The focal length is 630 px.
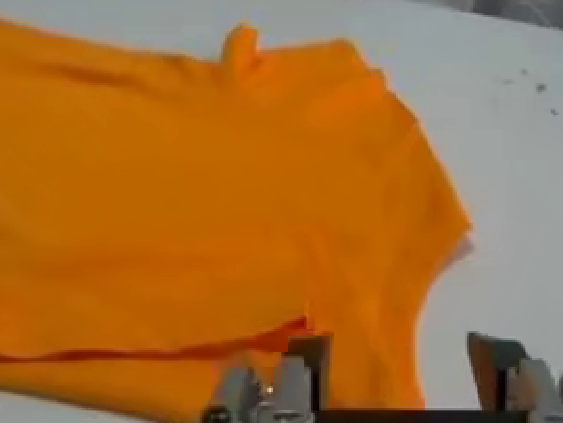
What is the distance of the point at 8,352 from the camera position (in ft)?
0.99

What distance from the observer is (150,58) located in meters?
0.53

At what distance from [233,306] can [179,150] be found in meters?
0.15

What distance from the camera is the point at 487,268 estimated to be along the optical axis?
35.3cm

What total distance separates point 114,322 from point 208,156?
14.6cm

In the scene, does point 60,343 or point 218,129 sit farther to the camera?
point 218,129

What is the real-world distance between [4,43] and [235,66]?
0.19 meters

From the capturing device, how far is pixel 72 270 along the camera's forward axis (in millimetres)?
346

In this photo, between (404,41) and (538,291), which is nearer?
(538,291)

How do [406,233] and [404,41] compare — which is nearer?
[406,233]

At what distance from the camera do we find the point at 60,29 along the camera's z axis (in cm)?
56.9

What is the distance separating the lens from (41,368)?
11.72 inches

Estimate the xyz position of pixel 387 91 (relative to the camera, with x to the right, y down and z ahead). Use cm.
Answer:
(8.6, -9.7, 50.2)

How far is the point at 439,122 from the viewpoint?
0.48 metres

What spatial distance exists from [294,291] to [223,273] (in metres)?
0.04

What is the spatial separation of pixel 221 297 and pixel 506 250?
169mm

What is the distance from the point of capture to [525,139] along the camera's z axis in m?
0.46

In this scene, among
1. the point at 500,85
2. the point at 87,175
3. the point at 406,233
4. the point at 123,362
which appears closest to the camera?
the point at 123,362

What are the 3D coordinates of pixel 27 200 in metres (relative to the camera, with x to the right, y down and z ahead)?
(-0.145, -0.006, 0.388)

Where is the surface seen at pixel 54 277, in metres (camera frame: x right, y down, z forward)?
(-0.114, 0.034, 0.342)

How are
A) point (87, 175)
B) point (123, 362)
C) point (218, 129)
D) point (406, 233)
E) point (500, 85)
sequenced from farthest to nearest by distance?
1. point (500, 85)
2. point (218, 129)
3. point (87, 175)
4. point (406, 233)
5. point (123, 362)

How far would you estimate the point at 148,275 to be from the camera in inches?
13.56

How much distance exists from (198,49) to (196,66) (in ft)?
0.16
